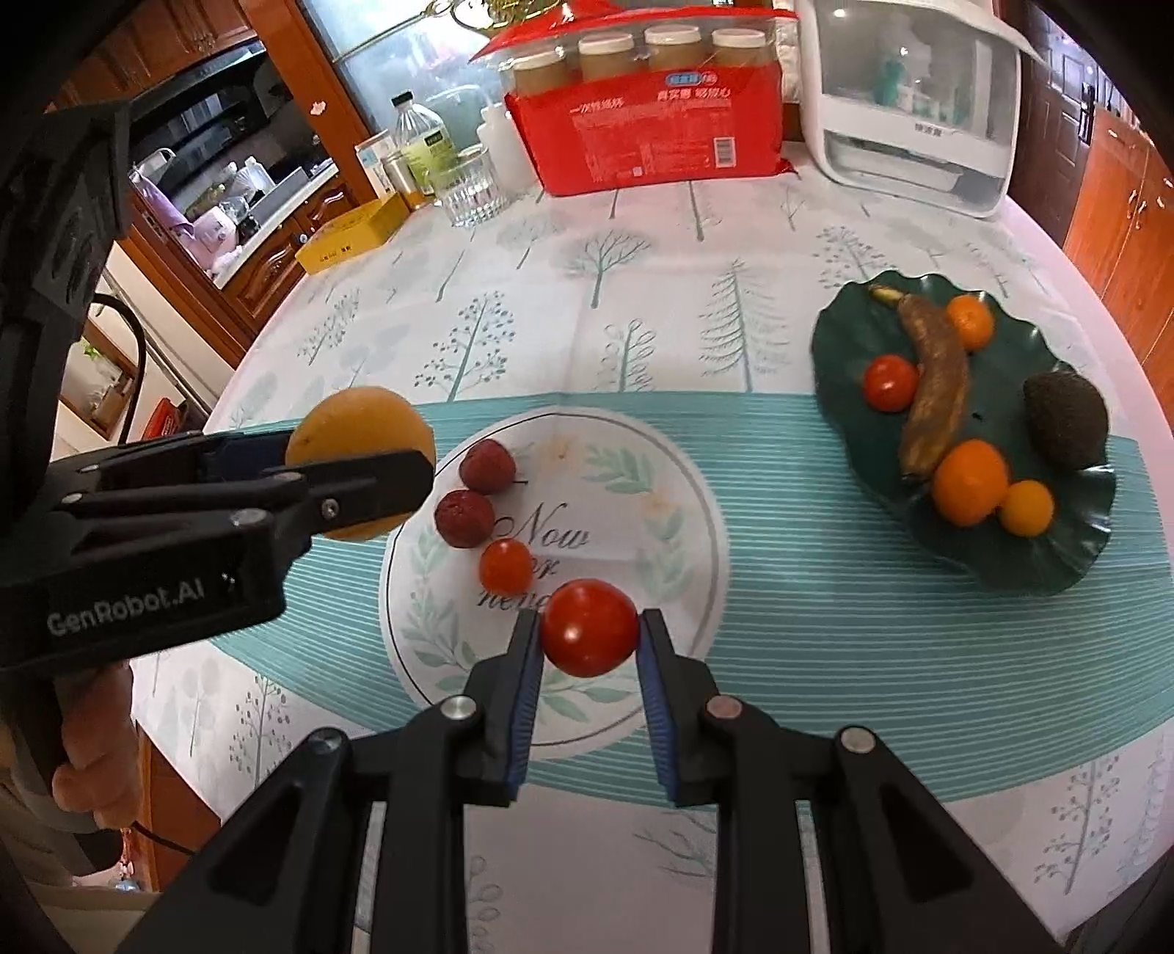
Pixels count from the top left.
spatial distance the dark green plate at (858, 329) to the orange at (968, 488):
13.0 cm
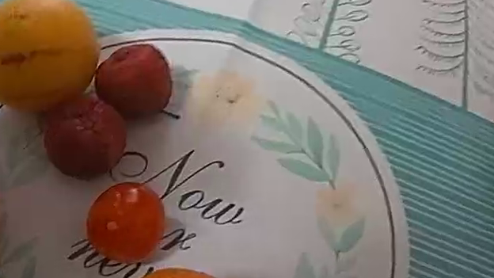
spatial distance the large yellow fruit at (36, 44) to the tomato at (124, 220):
7.4 cm
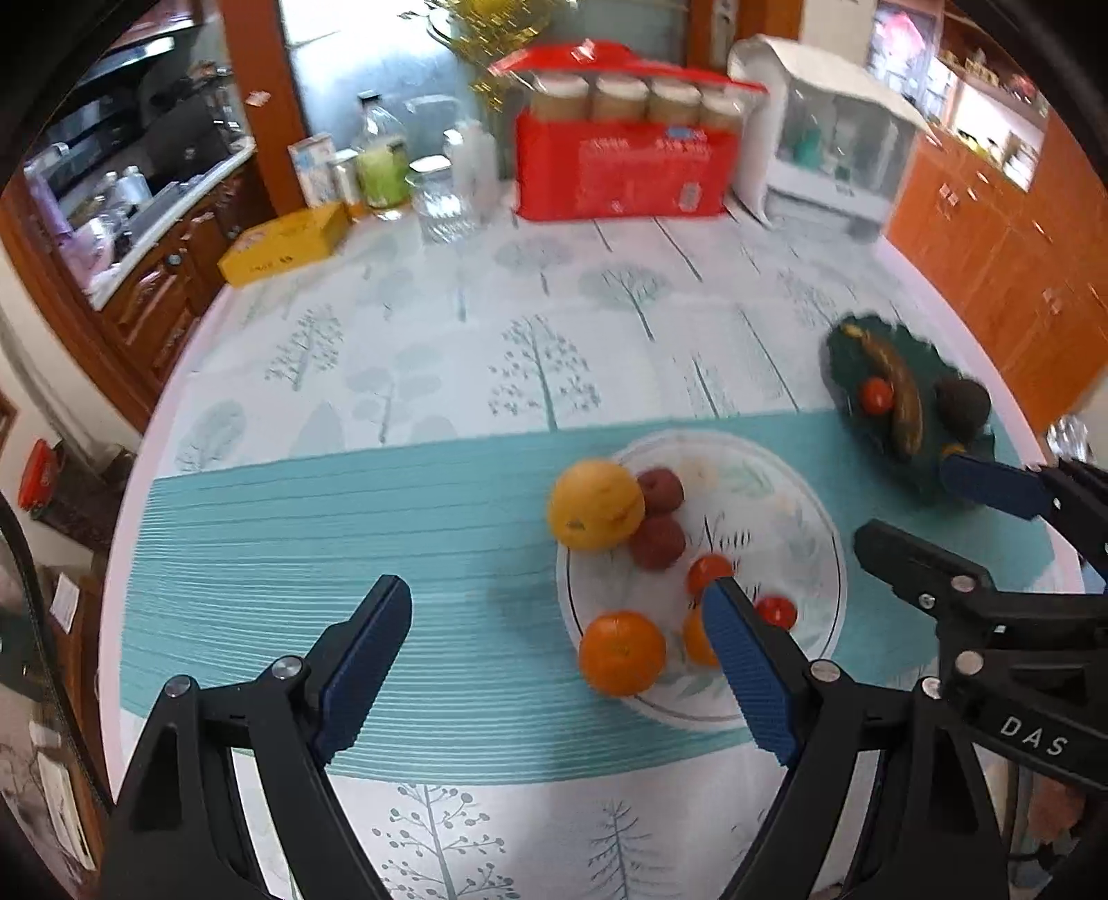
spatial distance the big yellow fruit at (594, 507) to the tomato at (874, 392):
28.5 cm
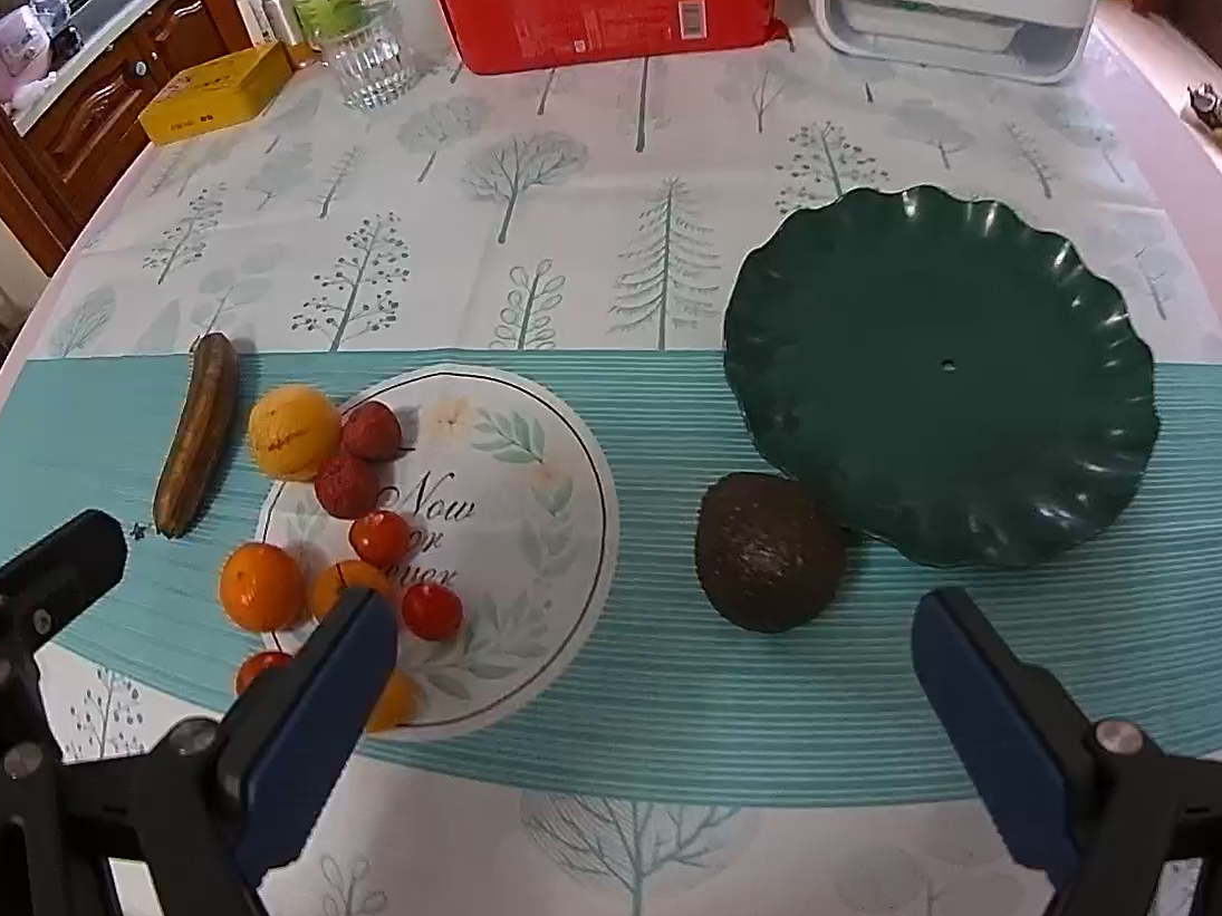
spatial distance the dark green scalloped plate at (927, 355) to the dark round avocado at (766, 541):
15.6 cm
